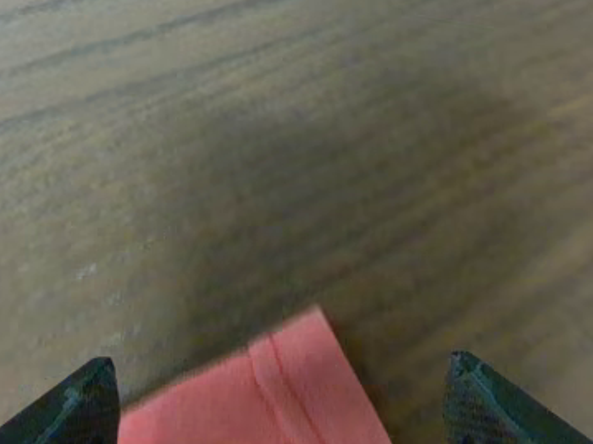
fingertip move to the red cloth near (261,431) - 0.1in to the left / 0.8in down / 0.5in forward
